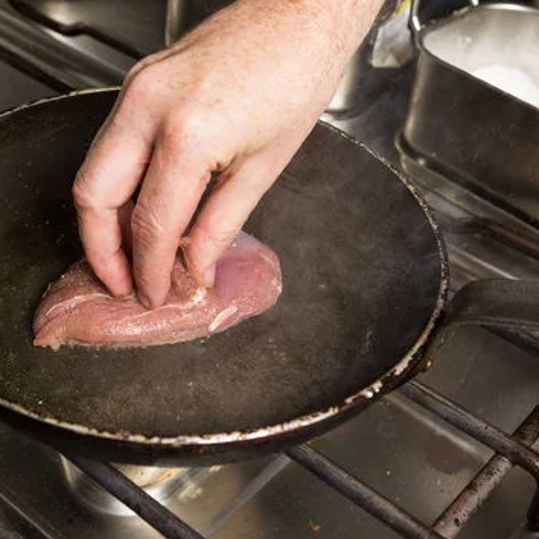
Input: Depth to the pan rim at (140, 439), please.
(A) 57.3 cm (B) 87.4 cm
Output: A
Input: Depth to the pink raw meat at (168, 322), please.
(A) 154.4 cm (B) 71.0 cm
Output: B
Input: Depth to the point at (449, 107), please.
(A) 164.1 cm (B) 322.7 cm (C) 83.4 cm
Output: C
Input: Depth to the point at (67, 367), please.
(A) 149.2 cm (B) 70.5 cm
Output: B
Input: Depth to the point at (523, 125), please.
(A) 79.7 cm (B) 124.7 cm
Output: A
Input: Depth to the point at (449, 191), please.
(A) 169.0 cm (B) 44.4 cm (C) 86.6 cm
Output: C
